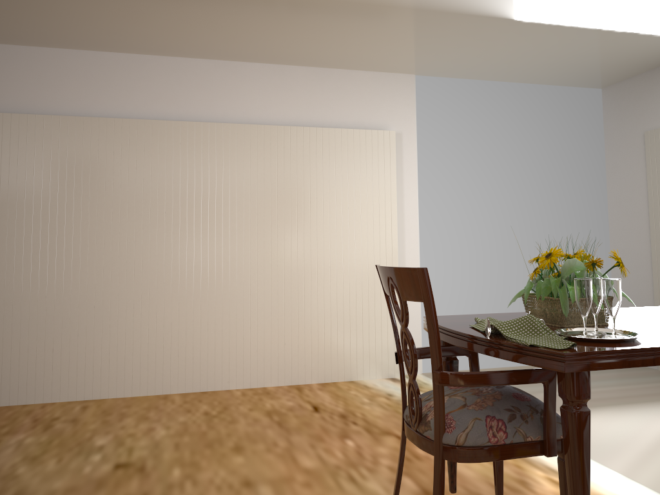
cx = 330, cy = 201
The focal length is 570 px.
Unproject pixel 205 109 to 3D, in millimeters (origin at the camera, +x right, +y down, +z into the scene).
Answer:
(-941, -699, 4300)

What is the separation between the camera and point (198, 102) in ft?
14.1

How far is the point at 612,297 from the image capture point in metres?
1.42

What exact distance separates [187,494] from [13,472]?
887 mm

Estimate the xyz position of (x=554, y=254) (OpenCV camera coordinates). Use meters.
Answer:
(0.65, 0.15, 1.65)

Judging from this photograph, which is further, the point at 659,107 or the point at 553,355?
the point at 659,107

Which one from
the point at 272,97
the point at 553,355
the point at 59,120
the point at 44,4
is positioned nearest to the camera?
the point at 553,355

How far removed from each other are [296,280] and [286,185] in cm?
72

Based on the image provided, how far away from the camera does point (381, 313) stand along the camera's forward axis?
444cm

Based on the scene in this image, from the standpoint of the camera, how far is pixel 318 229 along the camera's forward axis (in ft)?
14.3

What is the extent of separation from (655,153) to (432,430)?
4.13m

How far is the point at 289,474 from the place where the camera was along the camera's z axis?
2539mm

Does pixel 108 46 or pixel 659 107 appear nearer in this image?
pixel 108 46

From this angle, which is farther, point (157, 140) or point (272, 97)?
point (272, 97)

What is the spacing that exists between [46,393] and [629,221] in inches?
187

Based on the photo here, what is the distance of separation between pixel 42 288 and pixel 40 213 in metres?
0.51

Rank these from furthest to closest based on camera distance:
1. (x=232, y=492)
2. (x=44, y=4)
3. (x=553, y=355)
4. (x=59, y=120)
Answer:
(x=59, y=120) > (x=44, y=4) > (x=232, y=492) > (x=553, y=355)

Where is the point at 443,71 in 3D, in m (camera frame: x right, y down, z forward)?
(0.94, -1.08, 4.69)

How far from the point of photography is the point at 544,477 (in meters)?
2.47

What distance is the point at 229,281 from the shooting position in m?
4.16

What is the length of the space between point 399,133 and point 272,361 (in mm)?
2060

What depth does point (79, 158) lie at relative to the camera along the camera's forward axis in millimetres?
3975

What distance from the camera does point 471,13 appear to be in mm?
3542
